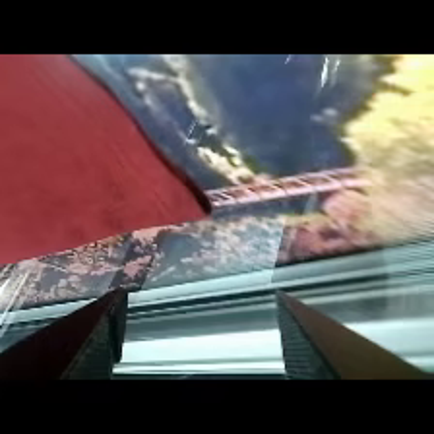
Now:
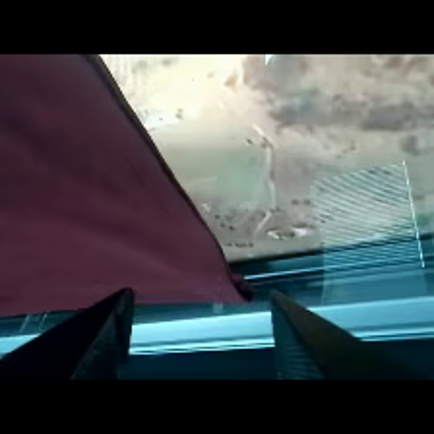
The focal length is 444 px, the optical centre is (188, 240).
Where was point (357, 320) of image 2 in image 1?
[414, 339]
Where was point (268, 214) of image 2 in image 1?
moved
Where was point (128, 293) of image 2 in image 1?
on the gripper
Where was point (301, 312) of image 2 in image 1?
on the gripper
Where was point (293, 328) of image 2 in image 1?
on the gripper
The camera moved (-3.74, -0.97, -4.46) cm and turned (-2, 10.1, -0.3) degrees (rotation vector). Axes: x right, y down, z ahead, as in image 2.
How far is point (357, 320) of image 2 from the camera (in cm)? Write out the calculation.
Match in image 1: (414, 339)
Lens distortion: small
Without the rotation = (414, 339) rotated by (2, -10.1, 0.3) degrees = (321, 318)
Parallax in x = 321 - 357 = -36 px
Pixels from centre = 321 - 188 = 133 px
Depth = (focal length · move right - pixels from centre · move ahead) / parallax = (444 · (-3.74) - 133 · (-4.46)) / (-36) = (-1660.56 - (-593.18)) / (-36) = -1067.38 / (-36) = 29.6 cm
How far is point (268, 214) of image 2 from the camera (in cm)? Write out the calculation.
Match in image 1: it moved, so can't triangulate
Depth by eye ≈ 24.9 cm
